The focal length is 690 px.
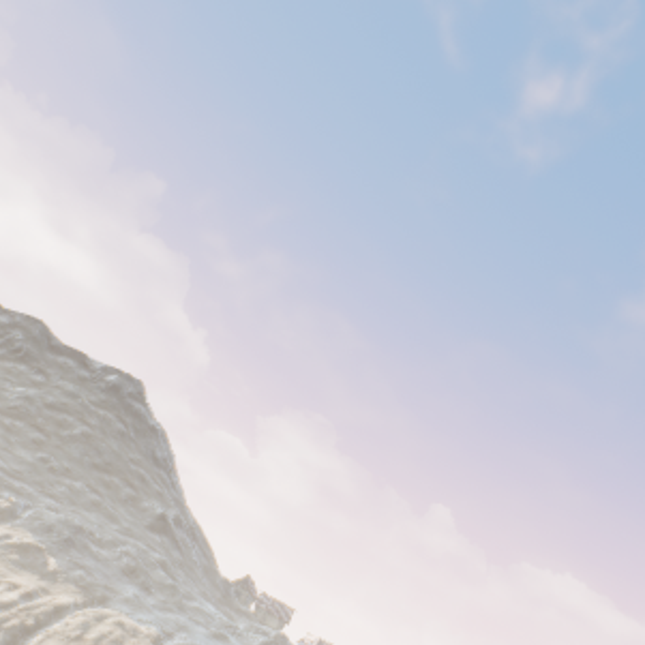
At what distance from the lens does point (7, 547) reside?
68.3 meters

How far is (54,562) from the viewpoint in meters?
71.5

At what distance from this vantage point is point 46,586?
215 feet

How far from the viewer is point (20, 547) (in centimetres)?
6951

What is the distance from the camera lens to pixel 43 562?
2755 inches

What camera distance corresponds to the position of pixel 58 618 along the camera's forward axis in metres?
61.8
